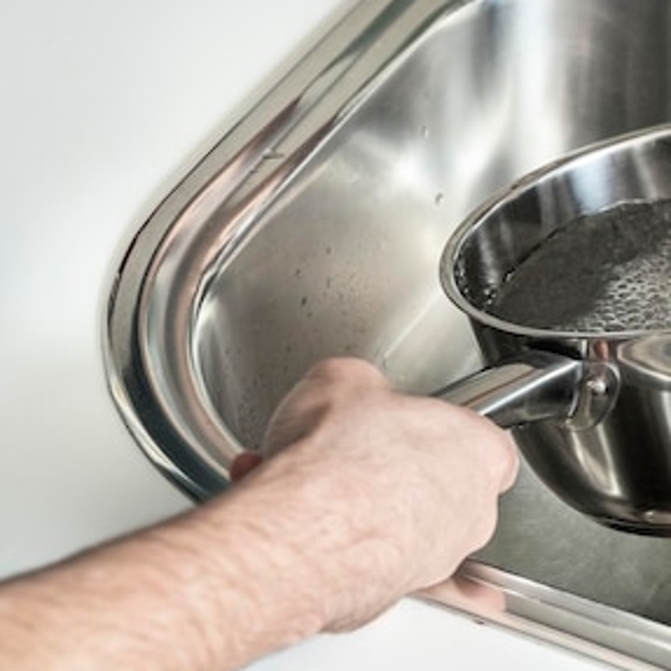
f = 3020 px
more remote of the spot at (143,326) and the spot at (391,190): The spot at (391,190).
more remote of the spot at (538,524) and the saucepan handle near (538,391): The spot at (538,524).
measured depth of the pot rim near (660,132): 120.6 cm.
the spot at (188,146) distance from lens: 119.1 cm.
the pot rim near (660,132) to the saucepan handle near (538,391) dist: 17.6 cm.
